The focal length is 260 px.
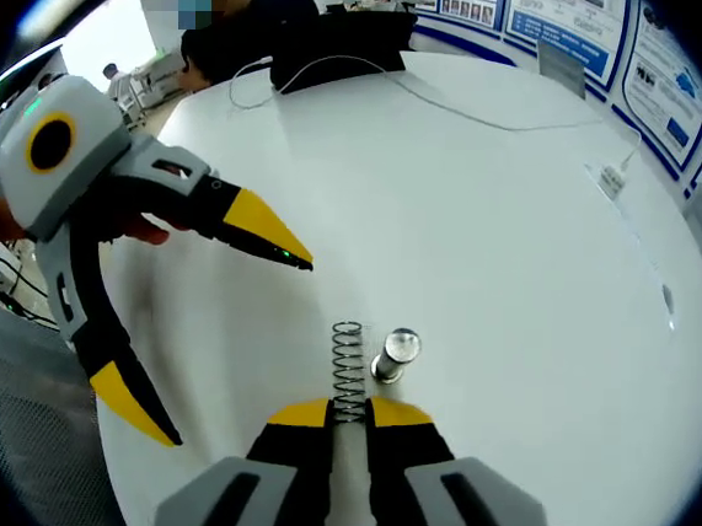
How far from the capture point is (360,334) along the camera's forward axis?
136mm

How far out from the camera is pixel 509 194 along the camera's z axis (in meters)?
0.19

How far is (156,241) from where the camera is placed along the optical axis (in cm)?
14.2

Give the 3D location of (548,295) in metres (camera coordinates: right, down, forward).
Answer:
(0.138, 0.021, 0.142)

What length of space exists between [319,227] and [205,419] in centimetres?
14.3

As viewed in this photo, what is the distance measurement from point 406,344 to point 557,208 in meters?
0.22

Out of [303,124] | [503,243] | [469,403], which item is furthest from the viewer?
[303,124]

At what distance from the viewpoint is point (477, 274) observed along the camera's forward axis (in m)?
0.15

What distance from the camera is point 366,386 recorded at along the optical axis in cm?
12.2

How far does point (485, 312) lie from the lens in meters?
0.14

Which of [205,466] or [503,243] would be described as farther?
[503,243]

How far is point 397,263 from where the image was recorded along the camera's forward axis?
0.521 feet

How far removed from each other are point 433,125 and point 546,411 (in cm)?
28.0

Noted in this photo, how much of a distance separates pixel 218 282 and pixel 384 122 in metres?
0.23

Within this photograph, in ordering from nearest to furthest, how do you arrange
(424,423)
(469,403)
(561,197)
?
(424,423) < (469,403) < (561,197)

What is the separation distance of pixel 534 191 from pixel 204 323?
0.955 feet

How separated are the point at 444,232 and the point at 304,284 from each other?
100 mm

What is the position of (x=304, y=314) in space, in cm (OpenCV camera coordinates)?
(-2.7, 2.9, 14.4)

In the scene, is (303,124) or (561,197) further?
(303,124)

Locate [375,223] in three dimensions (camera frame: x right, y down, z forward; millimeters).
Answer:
(17, -27, 176)

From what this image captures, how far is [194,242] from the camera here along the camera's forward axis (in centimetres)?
17.5

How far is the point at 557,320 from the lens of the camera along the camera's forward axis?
13.2 centimetres

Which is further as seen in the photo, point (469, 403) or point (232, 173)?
point (232, 173)
